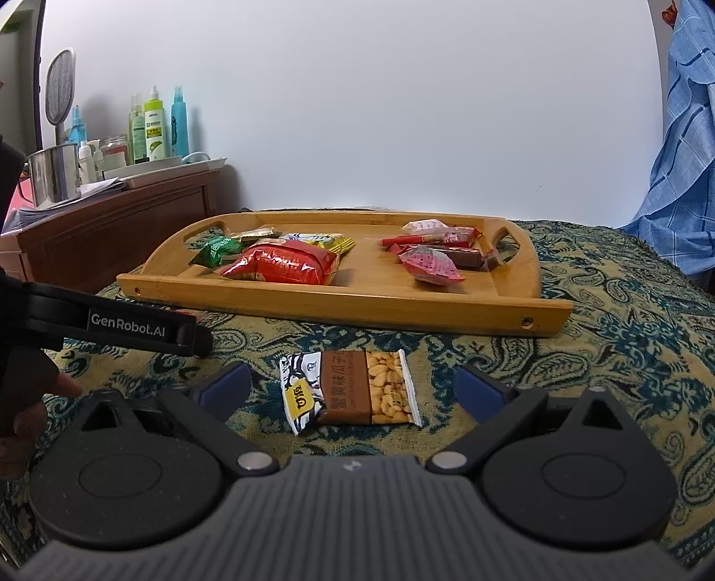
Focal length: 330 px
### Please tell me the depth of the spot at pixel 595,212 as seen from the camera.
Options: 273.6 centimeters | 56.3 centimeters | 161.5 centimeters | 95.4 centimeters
56.3 centimeters

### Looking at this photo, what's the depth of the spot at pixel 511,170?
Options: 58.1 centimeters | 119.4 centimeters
58.1 centimeters

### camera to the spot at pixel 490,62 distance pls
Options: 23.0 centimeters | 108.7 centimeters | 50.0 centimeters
50.0 centimeters

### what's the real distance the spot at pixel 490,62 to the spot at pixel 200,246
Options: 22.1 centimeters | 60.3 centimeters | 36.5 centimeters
60.3 centimeters

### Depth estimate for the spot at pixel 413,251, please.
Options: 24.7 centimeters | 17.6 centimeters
24.7 centimeters

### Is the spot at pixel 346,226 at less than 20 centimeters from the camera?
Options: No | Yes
No

